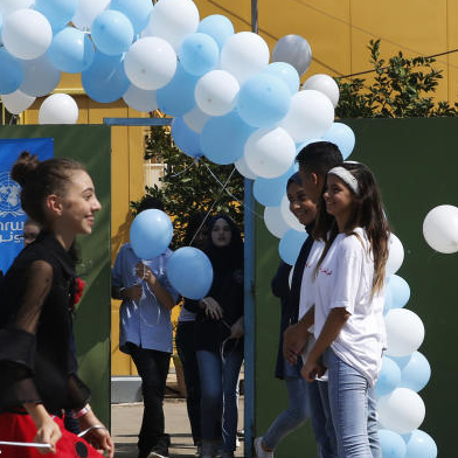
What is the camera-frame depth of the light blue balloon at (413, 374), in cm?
922.7
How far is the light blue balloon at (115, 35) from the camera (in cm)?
903.9
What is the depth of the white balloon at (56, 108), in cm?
1118.8
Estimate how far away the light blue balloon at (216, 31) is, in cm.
934.4
